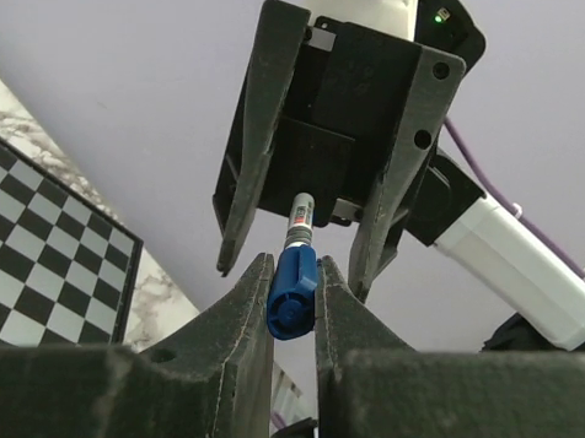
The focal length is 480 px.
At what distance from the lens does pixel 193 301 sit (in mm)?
806

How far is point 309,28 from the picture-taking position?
0.732 feet

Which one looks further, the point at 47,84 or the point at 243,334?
the point at 47,84

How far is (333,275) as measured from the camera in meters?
0.123

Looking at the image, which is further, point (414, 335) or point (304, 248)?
point (414, 335)

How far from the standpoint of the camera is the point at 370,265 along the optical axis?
17.7 centimetres

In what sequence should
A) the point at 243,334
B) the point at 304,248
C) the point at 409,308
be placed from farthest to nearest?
the point at 409,308 > the point at 304,248 > the point at 243,334

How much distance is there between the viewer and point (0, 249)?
49.7 cm

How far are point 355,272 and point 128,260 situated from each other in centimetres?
53.4

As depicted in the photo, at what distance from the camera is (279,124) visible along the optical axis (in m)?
0.229

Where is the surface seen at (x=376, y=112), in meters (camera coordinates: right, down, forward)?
(0.040, -0.051, 0.225)

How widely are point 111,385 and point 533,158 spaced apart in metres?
0.723

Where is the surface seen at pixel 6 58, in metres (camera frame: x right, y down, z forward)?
(-0.445, -0.251, 0.759)

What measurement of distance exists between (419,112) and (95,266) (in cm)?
50.0

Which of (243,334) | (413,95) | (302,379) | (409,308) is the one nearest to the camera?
(243,334)

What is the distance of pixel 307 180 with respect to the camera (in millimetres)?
237

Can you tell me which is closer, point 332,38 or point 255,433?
point 255,433

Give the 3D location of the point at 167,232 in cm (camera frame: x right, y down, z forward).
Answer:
(-20.2, 2.1, 79.2)

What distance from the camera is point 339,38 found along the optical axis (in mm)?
222

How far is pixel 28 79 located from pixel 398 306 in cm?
68.0

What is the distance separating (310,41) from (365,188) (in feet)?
0.246

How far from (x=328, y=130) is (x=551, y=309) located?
0.273m

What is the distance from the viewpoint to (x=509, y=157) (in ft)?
2.177
